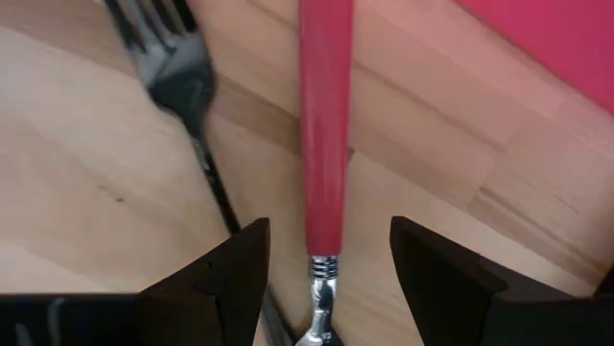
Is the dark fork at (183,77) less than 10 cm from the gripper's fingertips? Yes.
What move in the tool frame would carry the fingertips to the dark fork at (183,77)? 5.3 cm to the left / 5.0 cm up / 1.6 cm forward.
